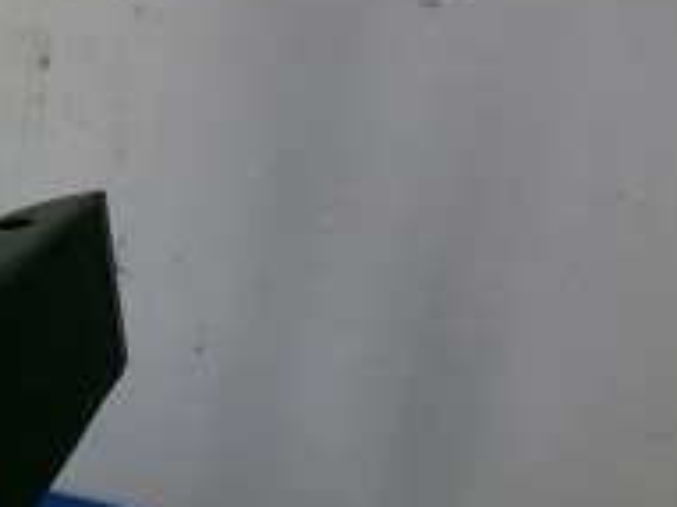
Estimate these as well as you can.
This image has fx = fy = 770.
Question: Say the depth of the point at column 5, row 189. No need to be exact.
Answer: 29 cm.

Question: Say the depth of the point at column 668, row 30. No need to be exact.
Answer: 24 cm.

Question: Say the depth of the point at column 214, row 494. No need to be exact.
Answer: 28 cm.

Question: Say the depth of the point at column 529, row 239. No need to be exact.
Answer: 25 cm.

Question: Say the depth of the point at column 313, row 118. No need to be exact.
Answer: 26 cm.

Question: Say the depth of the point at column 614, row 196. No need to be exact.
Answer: 25 cm.

